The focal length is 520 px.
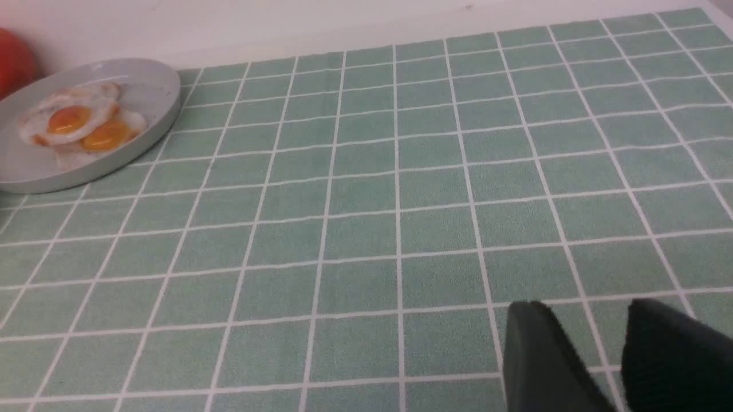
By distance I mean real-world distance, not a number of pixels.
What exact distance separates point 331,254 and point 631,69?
0.964ft

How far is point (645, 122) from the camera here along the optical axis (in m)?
0.373

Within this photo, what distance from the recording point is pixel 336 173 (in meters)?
0.378

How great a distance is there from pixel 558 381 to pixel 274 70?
1.539 ft

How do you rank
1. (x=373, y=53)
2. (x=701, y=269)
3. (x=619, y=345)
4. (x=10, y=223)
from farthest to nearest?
(x=373, y=53), (x=10, y=223), (x=701, y=269), (x=619, y=345)

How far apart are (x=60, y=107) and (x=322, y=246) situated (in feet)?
1.003

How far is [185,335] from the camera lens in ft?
0.956

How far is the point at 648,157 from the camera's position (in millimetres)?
345

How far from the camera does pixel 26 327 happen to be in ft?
1.020

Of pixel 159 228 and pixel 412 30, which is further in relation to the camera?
pixel 412 30

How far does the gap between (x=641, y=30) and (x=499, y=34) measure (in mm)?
124

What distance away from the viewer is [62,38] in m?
0.535

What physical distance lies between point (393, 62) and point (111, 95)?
0.265 m

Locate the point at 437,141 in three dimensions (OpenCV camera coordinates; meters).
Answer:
(0.045, -0.056, 0.389)

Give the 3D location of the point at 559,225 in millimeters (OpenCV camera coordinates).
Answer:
(109, 6, 313)

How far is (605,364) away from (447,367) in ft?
0.243

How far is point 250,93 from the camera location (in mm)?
478

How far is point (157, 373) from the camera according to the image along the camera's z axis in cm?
27.5

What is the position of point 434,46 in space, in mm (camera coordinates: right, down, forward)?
(55, -161, 496)

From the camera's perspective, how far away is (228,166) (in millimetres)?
401

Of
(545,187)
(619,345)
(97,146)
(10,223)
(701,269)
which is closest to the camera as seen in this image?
(619,345)

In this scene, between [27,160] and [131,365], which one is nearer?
[131,365]

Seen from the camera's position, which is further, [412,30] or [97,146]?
[412,30]
